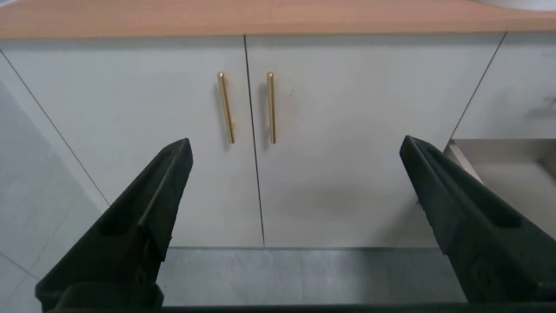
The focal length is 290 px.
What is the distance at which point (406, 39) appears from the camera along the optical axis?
44.0cm

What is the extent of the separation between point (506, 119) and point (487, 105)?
2.56 inches

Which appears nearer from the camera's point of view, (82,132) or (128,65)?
(128,65)

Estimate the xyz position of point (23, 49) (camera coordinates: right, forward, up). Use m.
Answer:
(-0.392, 0.441, 0.170)

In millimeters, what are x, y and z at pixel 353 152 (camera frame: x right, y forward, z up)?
(164, 613, 14)

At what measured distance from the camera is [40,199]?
563 millimetres

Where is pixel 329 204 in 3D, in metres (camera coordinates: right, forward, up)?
(0.138, 0.747, -0.120)

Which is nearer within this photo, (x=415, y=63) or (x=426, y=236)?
(x=415, y=63)

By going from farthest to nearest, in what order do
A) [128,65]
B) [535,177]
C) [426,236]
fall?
[426,236]
[535,177]
[128,65]

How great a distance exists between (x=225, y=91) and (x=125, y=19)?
178mm

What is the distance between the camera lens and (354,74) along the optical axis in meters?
0.48

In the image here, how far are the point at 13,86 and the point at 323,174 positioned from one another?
1.990 ft

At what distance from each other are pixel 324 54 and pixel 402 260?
0.80 meters

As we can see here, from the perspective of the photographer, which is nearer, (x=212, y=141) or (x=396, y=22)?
(x=396, y=22)

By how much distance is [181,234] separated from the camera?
0.83 meters

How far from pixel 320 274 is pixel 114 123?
753 millimetres

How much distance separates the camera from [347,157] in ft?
2.05

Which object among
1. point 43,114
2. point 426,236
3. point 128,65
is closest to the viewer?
point 128,65

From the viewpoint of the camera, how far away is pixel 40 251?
571 millimetres

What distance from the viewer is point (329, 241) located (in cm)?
88.1

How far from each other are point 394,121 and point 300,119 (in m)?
0.18

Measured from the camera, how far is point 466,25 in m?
0.41

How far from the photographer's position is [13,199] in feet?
1.67
